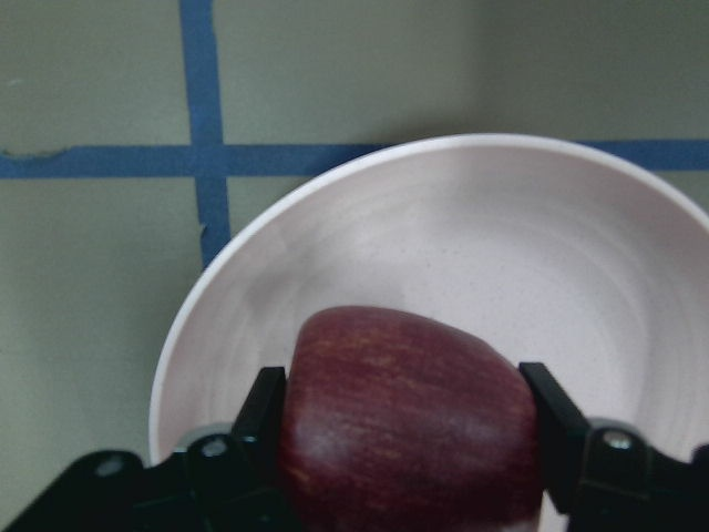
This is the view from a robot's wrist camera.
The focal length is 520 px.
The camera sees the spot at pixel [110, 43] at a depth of 15 centimetres.
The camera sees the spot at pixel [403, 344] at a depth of 12 centimetres.
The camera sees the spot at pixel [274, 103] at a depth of 16 centimetres.
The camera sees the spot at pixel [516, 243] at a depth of 17 centimetres.
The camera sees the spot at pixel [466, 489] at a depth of 11 centimetres.
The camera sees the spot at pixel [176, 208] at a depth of 17 centimetres.
